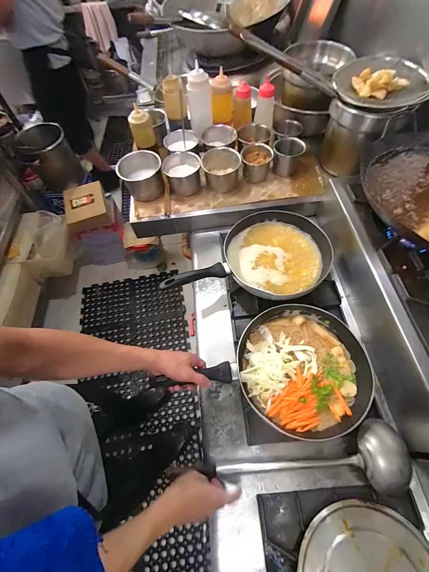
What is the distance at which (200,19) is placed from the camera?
1041mm

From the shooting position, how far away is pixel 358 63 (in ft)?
2.433

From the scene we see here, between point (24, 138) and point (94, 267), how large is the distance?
29.92 inches

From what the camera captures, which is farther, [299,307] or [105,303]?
[105,303]

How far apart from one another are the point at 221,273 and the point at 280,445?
413mm

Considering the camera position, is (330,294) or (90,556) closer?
(90,556)

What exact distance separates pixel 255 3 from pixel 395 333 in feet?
5.053

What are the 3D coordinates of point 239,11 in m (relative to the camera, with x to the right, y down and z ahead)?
(0.117, -1.282, 1.207)

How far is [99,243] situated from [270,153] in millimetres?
1136

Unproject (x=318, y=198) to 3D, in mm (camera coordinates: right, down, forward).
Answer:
(330, -277, 822)

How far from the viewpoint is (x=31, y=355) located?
0.377 meters

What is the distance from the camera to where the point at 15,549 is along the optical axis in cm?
21.4

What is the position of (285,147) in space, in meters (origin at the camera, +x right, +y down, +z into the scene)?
(0.233, -0.457, 0.853)

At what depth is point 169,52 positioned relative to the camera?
60.82 inches

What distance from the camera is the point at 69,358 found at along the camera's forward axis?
0.412 metres

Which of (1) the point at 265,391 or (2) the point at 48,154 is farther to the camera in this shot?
(2) the point at 48,154

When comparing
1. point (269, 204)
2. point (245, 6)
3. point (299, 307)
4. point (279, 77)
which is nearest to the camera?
point (299, 307)

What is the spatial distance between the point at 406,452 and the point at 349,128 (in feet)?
2.684

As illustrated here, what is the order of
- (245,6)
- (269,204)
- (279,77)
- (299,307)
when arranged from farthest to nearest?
(245,6) > (279,77) > (269,204) > (299,307)

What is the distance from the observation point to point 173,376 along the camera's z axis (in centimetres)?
49.7

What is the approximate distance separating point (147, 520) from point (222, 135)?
39.80 inches

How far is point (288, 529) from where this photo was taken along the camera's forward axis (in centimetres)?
50.2

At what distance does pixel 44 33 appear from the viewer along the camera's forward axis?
1218mm
